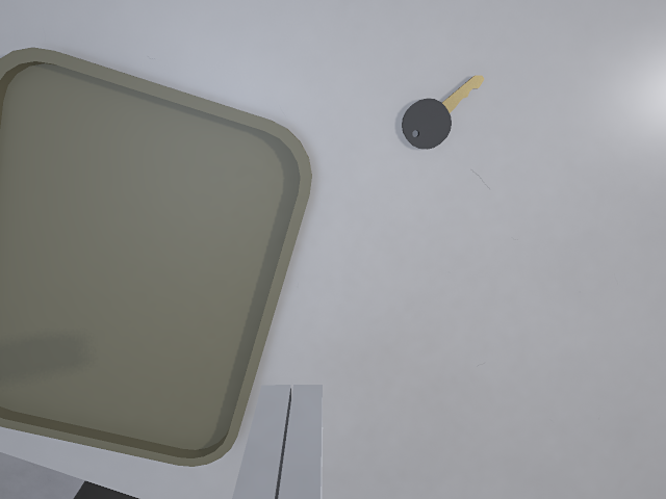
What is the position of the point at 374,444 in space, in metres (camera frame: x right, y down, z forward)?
(0.029, 0.135, 0.301)

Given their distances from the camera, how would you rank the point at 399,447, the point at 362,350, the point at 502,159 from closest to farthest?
the point at 502,159
the point at 362,350
the point at 399,447

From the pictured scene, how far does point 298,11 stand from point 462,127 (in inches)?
4.28

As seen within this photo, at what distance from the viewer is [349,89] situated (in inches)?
9.38

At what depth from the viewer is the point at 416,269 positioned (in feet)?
0.88

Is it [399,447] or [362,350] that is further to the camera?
[399,447]

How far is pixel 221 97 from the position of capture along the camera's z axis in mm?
237

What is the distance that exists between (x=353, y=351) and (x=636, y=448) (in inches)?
8.68

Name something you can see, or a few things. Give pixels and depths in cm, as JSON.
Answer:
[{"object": "key", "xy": [434, 116], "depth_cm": 24.1}, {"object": "tray", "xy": [121, 258], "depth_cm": 25.5}]

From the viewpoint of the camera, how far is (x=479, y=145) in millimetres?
249

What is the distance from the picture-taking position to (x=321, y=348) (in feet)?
0.92

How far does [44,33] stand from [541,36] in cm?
26.3

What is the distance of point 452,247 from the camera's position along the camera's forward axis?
0.869 ft

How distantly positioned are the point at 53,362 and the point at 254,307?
131 mm

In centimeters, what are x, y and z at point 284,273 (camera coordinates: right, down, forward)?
(-2.8, 1.4, 25.3)

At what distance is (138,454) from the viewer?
0.28 metres

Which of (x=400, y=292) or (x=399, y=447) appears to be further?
(x=399, y=447)

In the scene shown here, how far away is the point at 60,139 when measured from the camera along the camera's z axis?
236 mm
